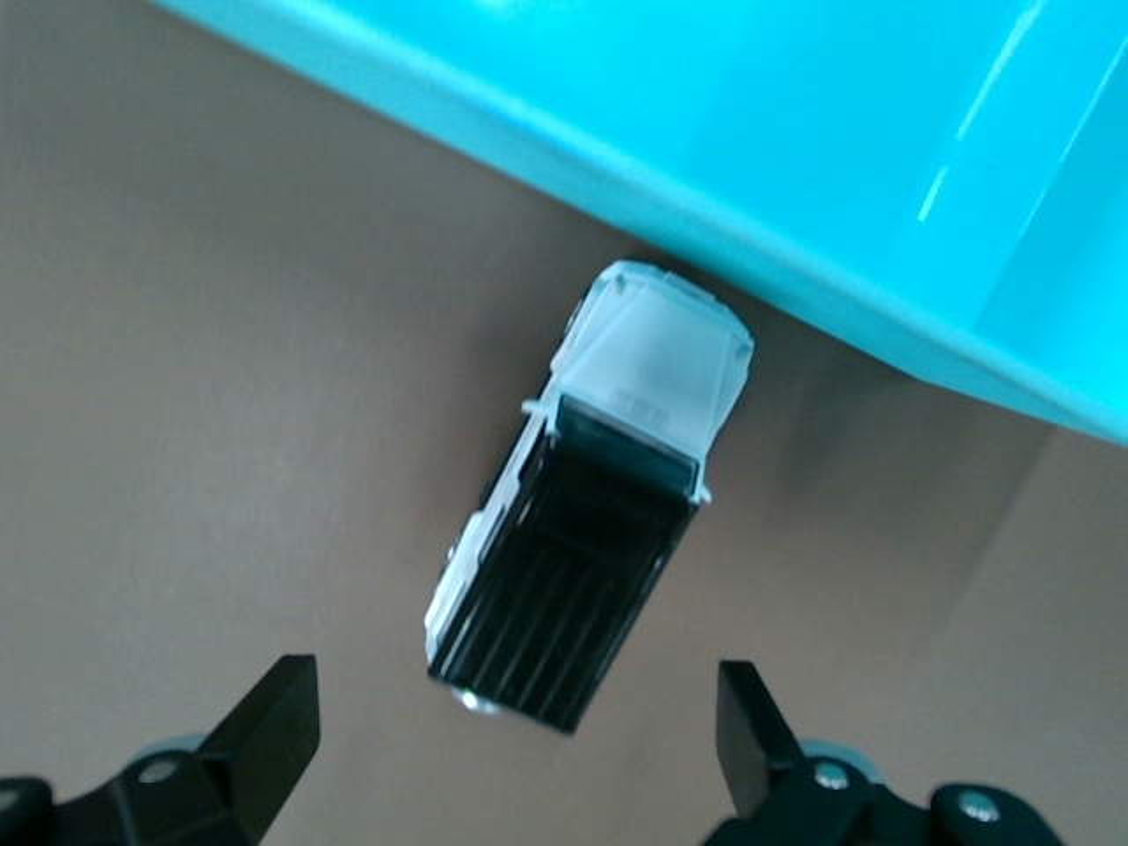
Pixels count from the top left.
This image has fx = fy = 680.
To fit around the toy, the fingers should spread 2.1 inches.
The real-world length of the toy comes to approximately 5.0 inches.
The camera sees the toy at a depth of 6.7 inches.
